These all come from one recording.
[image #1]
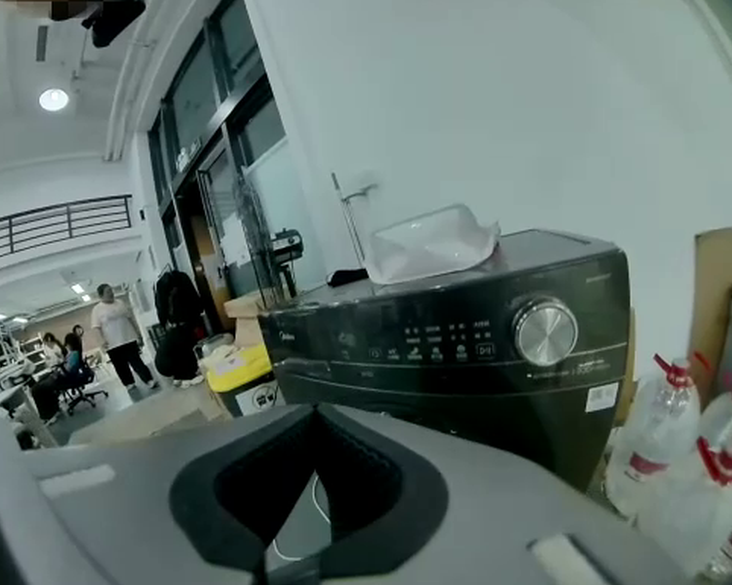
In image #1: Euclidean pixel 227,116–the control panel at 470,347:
257.5 centimetres.
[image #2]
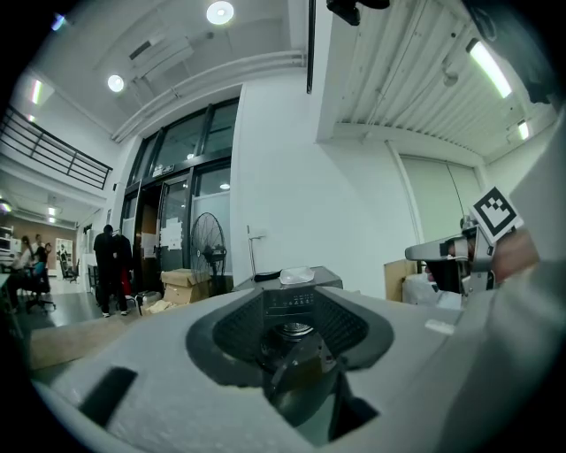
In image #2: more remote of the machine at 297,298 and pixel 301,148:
Pixel 301,148.
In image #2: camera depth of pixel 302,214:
144.7 centimetres.
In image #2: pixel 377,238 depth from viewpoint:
134.7 centimetres.
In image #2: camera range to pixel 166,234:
186.6 centimetres.
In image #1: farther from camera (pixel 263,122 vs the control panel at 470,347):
Pixel 263,122.
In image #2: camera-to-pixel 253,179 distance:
156.2 centimetres.
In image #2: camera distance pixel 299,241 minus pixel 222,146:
-78.6 centimetres.
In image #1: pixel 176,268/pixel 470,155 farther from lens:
Pixel 176,268.
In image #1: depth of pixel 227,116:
158.2 centimetres.
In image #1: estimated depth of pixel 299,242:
108.2 centimetres.
